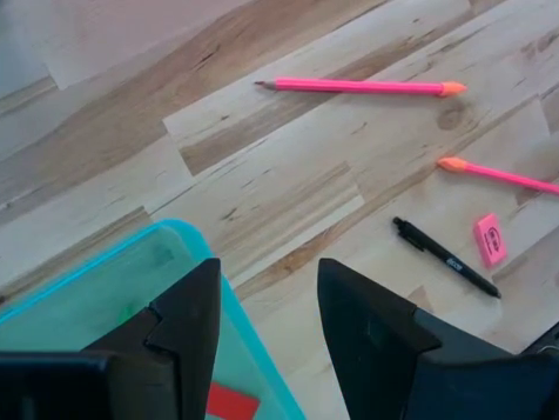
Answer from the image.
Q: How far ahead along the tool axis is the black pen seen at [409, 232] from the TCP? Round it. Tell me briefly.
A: 8 in in the pointing direction.
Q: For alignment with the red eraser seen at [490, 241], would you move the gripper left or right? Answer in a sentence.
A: It's right for the red eraser seen at [490, 241].
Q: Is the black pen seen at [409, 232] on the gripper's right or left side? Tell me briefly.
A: Confirmed: right.
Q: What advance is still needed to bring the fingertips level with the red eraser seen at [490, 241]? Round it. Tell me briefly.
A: 9 in along the approach axis.
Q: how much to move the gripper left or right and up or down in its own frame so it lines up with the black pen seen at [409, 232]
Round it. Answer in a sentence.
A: Aligning the claw with the black pen seen at [409, 232] in the end effector's frame takes 5 in to the right and 3 in down.
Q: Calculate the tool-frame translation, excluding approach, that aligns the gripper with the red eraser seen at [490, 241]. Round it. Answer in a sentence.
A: You'd move 9 in to the right and 4 in down.
